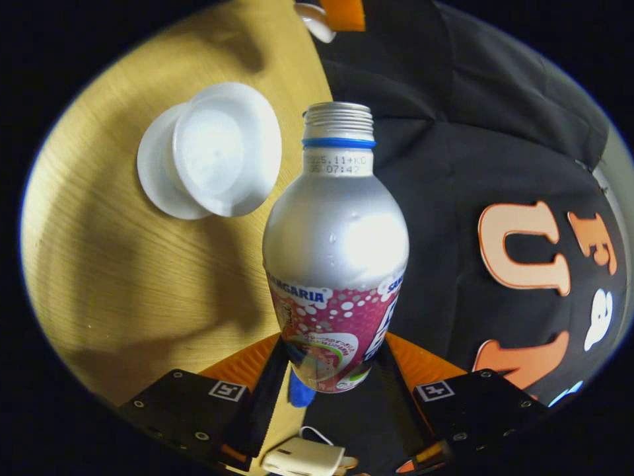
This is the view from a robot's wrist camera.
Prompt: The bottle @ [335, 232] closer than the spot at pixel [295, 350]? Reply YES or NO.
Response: YES

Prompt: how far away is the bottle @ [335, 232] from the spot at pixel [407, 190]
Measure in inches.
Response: 24.6

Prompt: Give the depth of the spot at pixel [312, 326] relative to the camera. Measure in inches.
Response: 3.3

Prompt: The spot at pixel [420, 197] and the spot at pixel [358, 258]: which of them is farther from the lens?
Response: spot at pixel [420, 197]

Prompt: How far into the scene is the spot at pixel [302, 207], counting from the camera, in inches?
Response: 2.9

